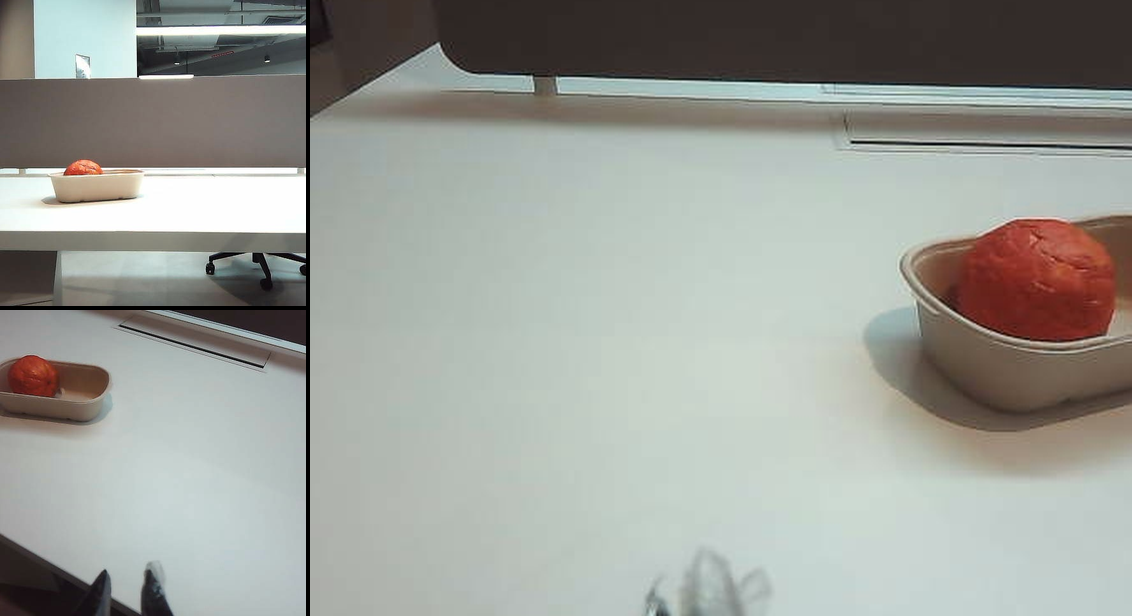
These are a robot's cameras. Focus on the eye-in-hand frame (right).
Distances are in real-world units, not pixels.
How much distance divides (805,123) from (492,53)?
0.341 metres

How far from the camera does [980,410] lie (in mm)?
358

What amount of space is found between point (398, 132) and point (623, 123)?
0.683 feet

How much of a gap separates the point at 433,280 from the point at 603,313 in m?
0.117

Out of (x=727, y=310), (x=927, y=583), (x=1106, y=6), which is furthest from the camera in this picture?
(x=1106, y=6)

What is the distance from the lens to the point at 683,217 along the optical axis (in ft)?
1.849

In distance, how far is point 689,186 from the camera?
2.014ft

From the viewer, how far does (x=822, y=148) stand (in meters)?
0.697

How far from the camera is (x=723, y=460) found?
13.04 inches

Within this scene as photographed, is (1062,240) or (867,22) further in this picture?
(867,22)

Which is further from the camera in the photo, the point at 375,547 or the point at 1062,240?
the point at 1062,240

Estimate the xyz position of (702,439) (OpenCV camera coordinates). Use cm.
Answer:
(-0.8, 6.0, 34.4)

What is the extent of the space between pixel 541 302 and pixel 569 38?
1.481 feet

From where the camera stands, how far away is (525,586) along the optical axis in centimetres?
27.4

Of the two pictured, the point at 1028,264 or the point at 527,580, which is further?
the point at 1028,264

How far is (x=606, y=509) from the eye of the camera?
0.307 m

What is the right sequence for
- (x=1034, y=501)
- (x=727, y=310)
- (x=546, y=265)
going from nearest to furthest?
1. (x=1034, y=501)
2. (x=727, y=310)
3. (x=546, y=265)

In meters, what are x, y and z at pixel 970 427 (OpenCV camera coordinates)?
(0.116, 0.056, 0.349)

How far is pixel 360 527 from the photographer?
30.0 cm

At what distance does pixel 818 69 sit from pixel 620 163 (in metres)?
0.266

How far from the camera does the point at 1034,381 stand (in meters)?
0.334

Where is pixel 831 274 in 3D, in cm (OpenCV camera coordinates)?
(7.1, -2.2, 48.5)

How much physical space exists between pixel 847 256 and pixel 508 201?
263 millimetres
